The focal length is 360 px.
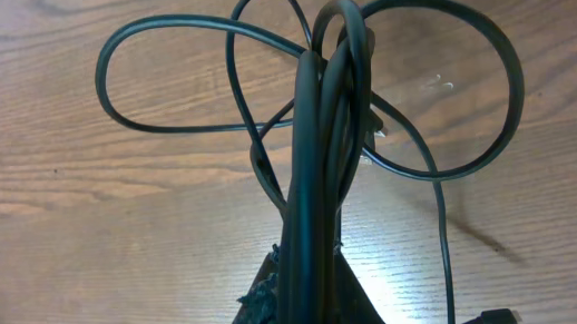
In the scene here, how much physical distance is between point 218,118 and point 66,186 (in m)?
0.22

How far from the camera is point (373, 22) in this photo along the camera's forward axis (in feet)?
0.99

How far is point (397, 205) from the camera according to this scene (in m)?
0.30

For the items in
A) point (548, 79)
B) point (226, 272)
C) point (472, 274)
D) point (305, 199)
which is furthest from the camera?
point (226, 272)

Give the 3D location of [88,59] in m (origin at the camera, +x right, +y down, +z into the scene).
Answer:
(-0.226, -0.116, 0.406)

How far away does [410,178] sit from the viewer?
0.982 ft

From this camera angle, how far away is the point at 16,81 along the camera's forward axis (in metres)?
0.45

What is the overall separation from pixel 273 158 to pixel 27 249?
1.156ft

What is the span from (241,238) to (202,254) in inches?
1.91

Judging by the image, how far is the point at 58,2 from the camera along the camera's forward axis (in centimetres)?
41.6

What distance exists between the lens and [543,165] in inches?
10.50

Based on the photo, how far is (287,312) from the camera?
0.206ft

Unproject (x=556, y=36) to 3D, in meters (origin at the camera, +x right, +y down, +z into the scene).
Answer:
(0.197, -0.093, 0.258)

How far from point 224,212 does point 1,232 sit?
328 mm

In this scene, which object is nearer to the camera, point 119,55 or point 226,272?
point 226,272

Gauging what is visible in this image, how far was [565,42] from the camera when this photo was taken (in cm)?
25.7

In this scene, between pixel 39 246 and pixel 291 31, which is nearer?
pixel 291 31

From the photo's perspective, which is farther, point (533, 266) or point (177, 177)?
point (177, 177)

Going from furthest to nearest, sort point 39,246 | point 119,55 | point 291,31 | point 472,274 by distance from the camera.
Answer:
point 39,246 → point 119,55 → point 291,31 → point 472,274

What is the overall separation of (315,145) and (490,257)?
27.0cm

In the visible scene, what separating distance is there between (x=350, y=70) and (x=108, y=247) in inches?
15.95

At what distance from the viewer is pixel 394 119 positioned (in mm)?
300

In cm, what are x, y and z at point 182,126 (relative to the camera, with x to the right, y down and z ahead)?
(-10.8, -3.7, 37.0)
